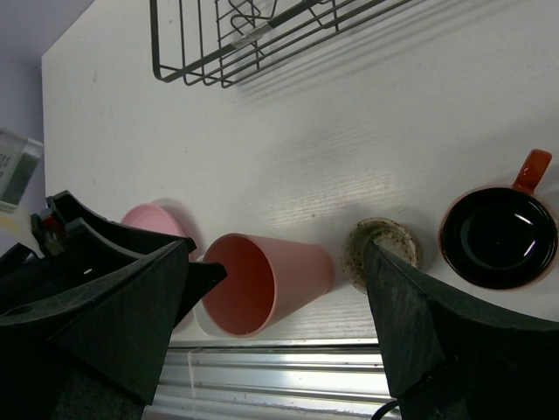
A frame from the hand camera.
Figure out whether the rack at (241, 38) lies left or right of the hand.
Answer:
Left
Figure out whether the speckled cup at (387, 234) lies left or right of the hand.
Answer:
Right
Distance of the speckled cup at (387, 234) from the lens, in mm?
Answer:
341 millimetres
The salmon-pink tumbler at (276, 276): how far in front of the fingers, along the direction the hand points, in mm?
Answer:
49 millimetres
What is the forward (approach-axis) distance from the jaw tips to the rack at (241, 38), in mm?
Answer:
255 millimetres
